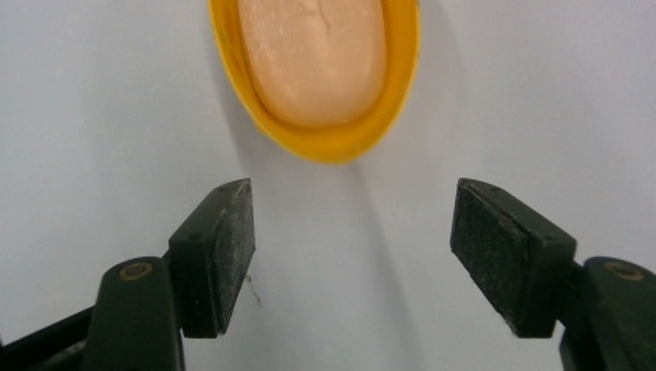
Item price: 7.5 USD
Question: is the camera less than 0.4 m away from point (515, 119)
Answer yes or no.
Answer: Yes.

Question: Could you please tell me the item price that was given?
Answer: 7.5 USD

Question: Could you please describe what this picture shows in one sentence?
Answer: A robot gripper's two dark jaws are open over a pale, smooth surface, with a yellow oval dish holding a peach-coloured rounded object just beyond them.

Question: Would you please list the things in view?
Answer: Two gripper jaws, yellow dish, peach-coloured object, pale surface

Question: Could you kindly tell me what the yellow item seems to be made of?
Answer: Plastic, it seems

